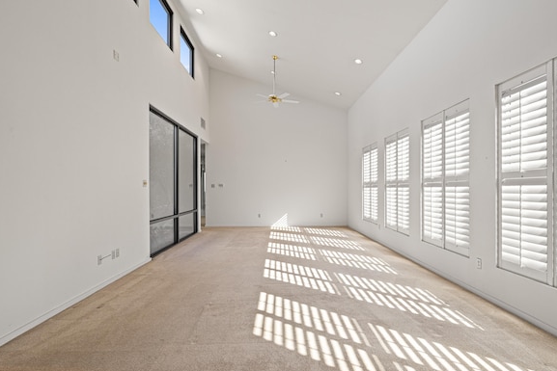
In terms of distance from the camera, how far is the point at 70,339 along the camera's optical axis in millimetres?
2231

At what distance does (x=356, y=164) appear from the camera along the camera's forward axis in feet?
26.2

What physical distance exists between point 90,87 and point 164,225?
3.05 m

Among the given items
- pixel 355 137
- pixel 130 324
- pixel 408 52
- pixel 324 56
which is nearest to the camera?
pixel 130 324

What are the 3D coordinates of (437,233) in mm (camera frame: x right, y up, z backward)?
(2239, -681, -3939)

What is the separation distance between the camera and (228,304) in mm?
2915

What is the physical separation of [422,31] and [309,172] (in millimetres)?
5266

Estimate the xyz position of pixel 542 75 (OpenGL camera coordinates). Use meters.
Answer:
(2.22, 0.93, -2.38)

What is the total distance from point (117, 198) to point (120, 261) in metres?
0.89

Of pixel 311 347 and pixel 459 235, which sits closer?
pixel 311 347

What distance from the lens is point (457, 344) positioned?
6.91ft

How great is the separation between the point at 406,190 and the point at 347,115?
4.87 metres

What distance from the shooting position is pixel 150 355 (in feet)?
6.56

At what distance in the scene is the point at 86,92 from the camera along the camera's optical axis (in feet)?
10.5

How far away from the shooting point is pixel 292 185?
9.11 metres

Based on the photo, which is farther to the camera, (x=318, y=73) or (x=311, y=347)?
(x=318, y=73)

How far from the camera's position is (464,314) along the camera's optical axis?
262 centimetres

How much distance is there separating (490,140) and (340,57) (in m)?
3.80

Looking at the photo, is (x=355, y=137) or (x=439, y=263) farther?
(x=355, y=137)

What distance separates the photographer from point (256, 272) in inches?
160

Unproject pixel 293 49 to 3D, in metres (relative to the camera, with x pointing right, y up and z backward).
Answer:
(0.34, 2.97, -6.23)

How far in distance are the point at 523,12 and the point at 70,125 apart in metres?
4.45

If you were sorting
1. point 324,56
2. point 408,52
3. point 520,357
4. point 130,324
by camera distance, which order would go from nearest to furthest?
point 520,357 → point 130,324 → point 408,52 → point 324,56
